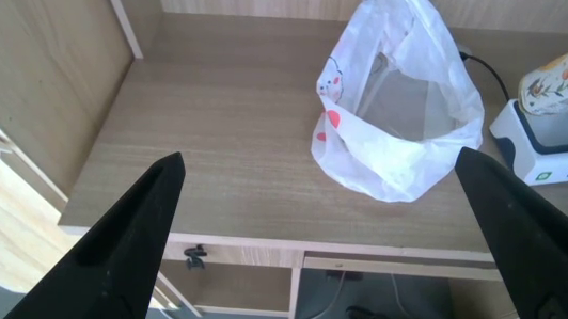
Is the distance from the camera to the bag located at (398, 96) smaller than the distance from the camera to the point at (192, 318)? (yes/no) Yes.
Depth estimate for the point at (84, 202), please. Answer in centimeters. 45.7
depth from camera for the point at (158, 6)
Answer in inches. 26.7
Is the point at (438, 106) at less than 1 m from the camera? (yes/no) Yes.
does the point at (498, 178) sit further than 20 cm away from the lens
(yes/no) No.
